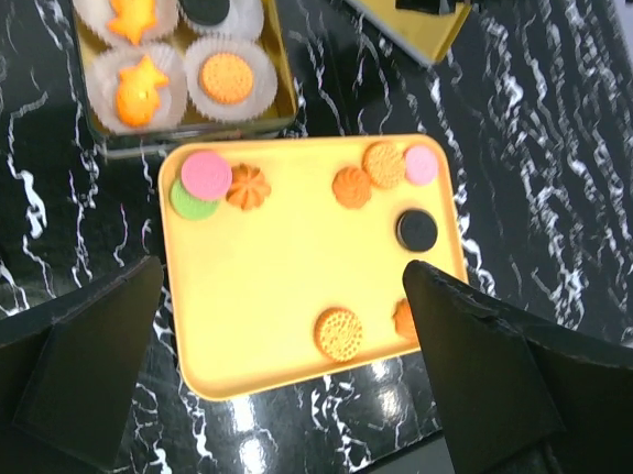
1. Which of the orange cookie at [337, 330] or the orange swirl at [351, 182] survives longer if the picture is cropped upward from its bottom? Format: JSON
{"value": "the orange swirl"}
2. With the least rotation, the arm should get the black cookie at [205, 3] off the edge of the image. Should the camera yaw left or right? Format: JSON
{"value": "right"}
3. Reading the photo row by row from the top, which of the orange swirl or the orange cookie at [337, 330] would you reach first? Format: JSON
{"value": "the orange swirl"}
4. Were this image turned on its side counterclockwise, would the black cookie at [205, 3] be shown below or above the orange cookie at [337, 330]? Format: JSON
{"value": "below"}
